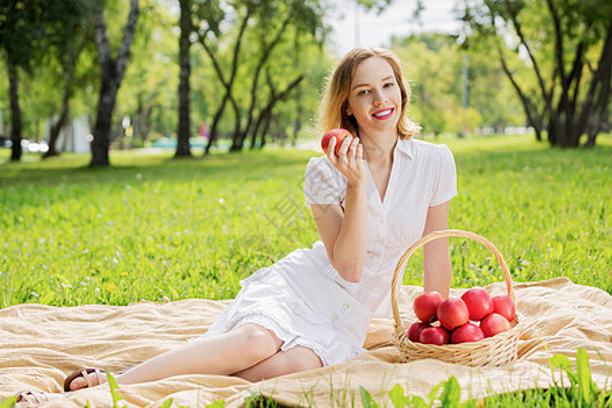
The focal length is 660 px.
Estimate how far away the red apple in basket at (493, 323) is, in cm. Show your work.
Opposite edges: (482, 331), (508, 321)
Actual size ~ 13.1 cm
Apparent size = sqrt((508 - 482)**2 + (331 - 321)**2) = 28 px
Depth = focal length * actual size / apparent size = 660 * 13.1 / 28 = 308.8 cm
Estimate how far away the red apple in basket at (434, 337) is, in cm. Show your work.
Opposite edges: (419, 334), (449, 336)
Actual size ~ 13.9 cm
Apparent size = sqrt((449 - 419)**2 + (336 - 334)**2) = 30 px
Depth = focal length * actual size / apparent size = 660 * 13.9 / 30 = 305.8 cm
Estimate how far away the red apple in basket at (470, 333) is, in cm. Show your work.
Opposite edges: (450, 336), (483, 332)
Actual size ~ 15.0 cm
Apparent size = sqrt((483 - 450)**2 + (336 - 332)**2) = 33 px
Depth = focal length * actual size / apparent size = 660 * 15.0 / 33 = 300.0 cm
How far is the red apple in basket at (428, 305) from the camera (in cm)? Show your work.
Opposite edges: (428, 292), (428, 324)
Actual size ~ 15.4 cm
Apparent size = 324 - 292 = 32 px
Depth = focal length * actual size / apparent size = 660 * 15.4 / 32 = 317.6 cm
